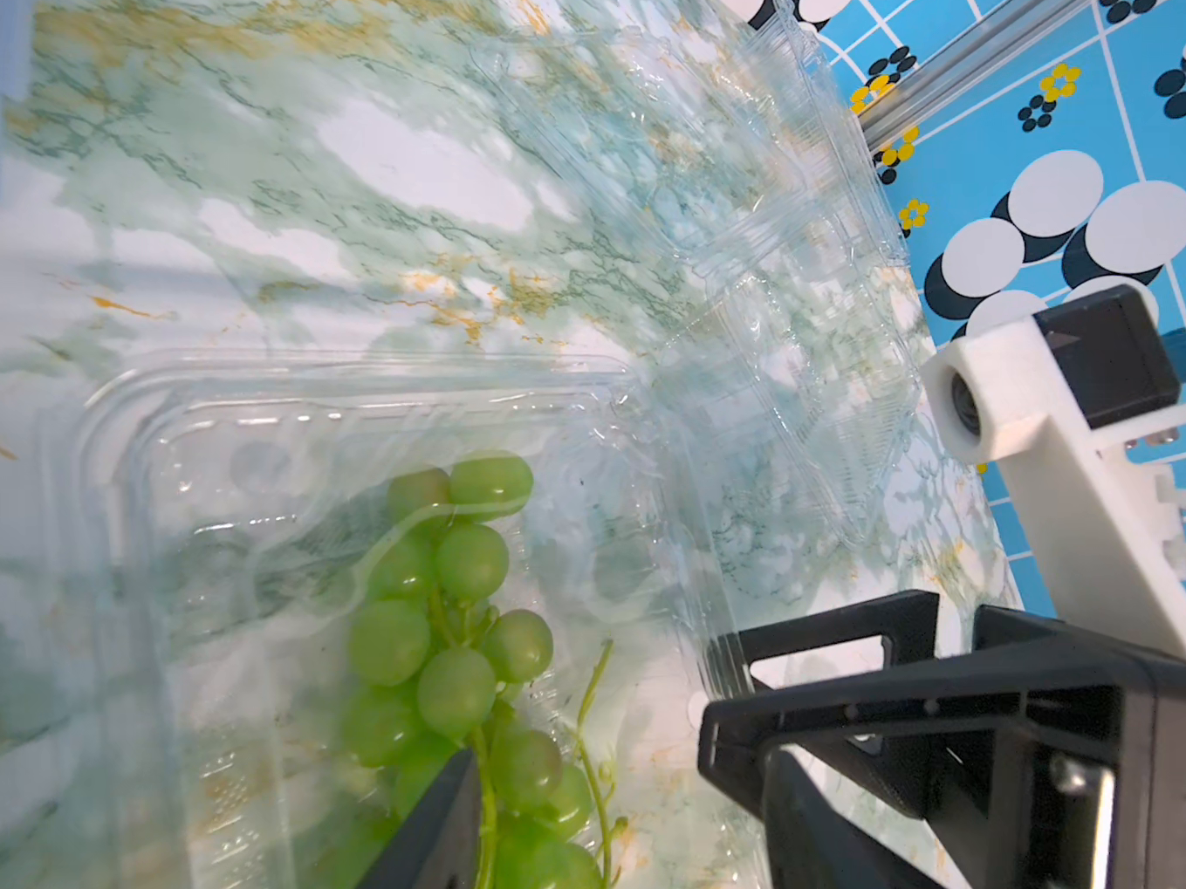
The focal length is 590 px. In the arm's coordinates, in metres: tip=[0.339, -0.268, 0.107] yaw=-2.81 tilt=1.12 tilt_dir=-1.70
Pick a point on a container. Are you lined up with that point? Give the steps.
Container: pixel (225, 466)
Spot straight below the gripper: (379, 776)
Gap right in the picture: about -0.054 m
Gap up in the picture: about 0.068 m
Picture right, in the arm's axes = (cos(yaw), sin(yaw)) = (cos(-2.81), sin(-2.81)) = (-0.946, -0.326)
Picture up, in the arm's axes = (-sin(yaw), cos(yaw)) = (0.326, -0.946)
Move = gap right * picture right + gap up * picture up = -0.054 * (-0.946, -0.326) + 0.068 * (0.326, -0.946) = (0.073, -0.047) m
New position = tip + move = (0.339, -0.268) + (0.073, -0.047) = (0.412, -0.315) m
Length of the move = sqrt(0.073^2 + (-0.047)^2) = 0.087 m
Lined up (within 0.02 m)? 0.087 >= 0.02, so no
